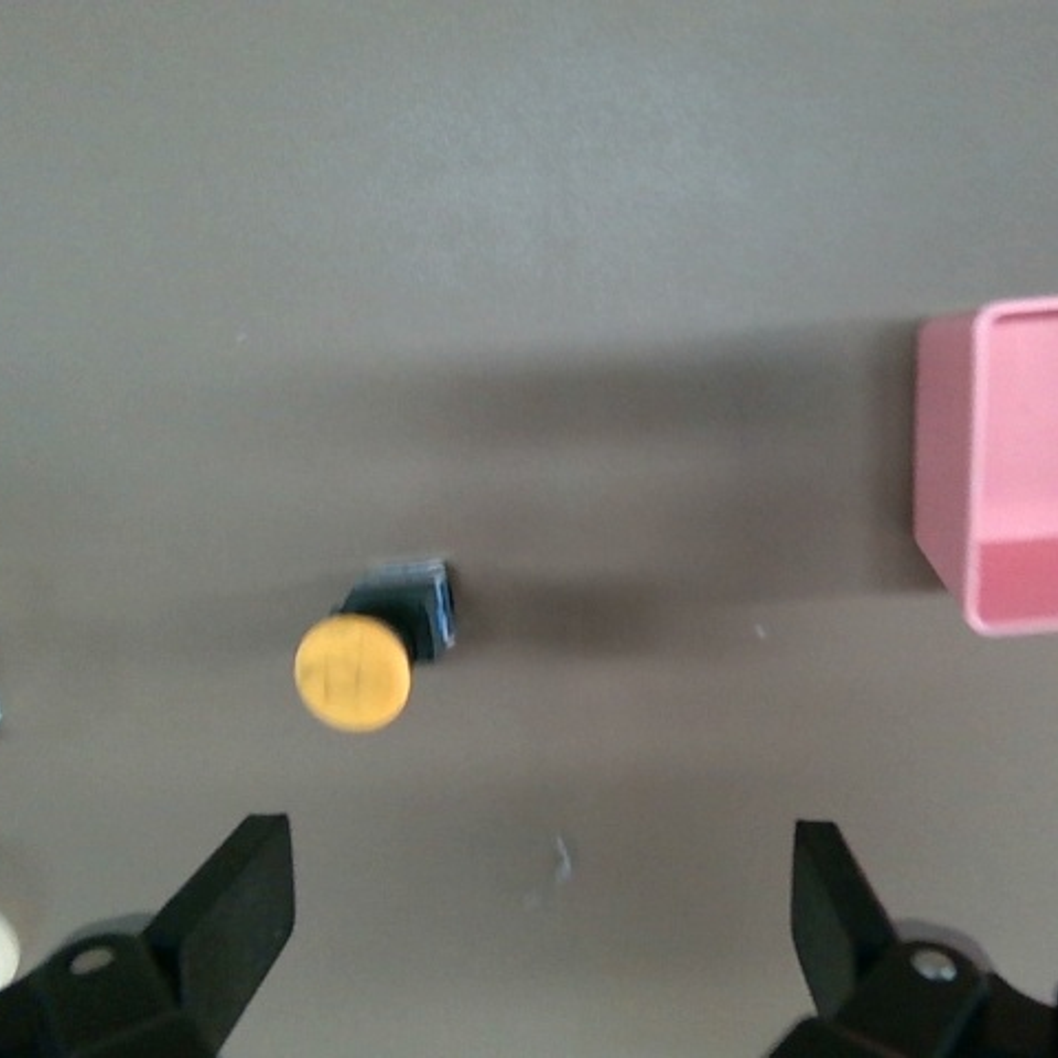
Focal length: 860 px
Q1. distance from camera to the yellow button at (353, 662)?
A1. roughly 27.9 cm

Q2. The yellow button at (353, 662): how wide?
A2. roughly 3.8 cm

